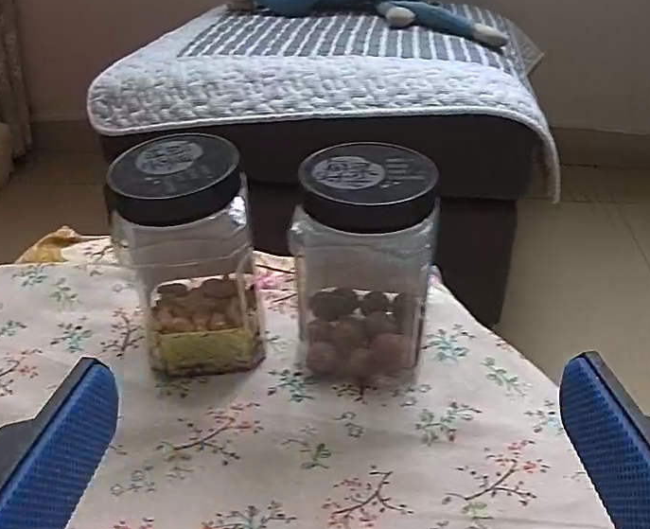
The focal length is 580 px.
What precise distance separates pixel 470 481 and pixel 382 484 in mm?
58

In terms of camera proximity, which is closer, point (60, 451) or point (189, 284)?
point (60, 451)

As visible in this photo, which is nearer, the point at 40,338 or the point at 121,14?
the point at 40,338

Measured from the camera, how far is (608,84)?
1.147 m

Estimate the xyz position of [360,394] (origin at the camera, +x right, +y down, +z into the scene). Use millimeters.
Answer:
(26, 97, 427)

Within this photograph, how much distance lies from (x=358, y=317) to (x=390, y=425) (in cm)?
8.0

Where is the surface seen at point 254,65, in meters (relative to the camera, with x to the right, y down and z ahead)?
(-0.086, -0.237, 0.669)

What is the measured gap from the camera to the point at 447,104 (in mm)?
597

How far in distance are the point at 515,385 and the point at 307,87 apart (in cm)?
39.5

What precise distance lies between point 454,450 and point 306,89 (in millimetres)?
427

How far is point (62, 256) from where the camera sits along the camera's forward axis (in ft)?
1.827

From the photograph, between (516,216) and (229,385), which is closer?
(229,385)

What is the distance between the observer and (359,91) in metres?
0.625

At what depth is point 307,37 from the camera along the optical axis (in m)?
0.760

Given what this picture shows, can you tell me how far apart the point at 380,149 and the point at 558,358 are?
534 millimetres

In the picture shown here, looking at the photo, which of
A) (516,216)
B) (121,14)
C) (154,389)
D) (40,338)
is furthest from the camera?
(121,14)

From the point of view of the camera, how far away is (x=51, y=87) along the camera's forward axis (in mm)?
1298

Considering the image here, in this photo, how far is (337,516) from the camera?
13.61 inches

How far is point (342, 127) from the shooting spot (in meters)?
0.625

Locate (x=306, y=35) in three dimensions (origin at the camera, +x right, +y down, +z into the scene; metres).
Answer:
(-0.028, -0.318, 0.771)

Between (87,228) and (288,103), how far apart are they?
645 mm

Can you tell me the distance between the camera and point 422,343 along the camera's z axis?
1.400 feet

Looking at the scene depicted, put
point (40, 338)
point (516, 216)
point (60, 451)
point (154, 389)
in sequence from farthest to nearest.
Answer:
1. point (516, 216)
2. point (40, 338)
3. point (154, 389)
4. point (60, 451)
